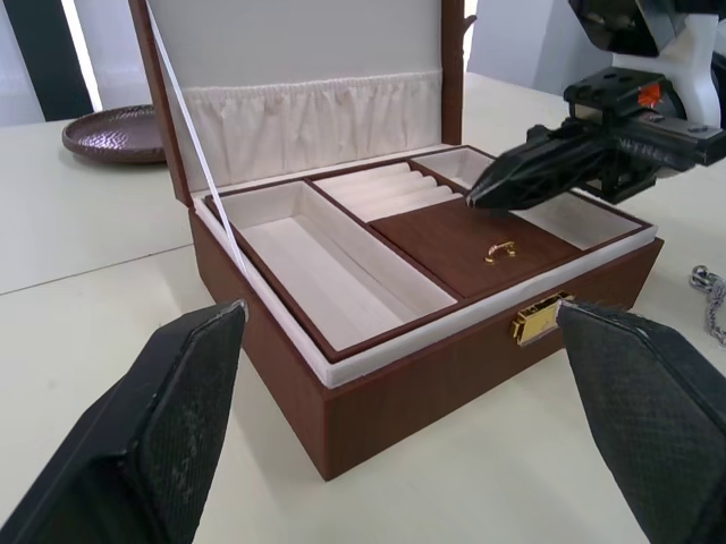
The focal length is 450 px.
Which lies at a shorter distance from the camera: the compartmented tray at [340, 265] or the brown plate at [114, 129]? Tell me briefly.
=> Looks like the compartmented tray.
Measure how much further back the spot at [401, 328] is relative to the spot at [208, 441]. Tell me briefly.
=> About 9.5 centimetres.
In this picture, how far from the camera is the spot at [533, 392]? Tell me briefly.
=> Roughly 22.4 centimetres from the viewpoint.
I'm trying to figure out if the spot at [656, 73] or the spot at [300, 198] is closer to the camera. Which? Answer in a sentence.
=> The spot at [656, 73] is nearer.
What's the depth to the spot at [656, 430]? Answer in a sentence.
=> It's 6.8 centimetres away.
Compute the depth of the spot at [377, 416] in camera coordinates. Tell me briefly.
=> Somewhere near 17.5 centimetres.
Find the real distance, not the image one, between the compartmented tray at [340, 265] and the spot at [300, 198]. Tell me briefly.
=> 6.7 centimetres or so.
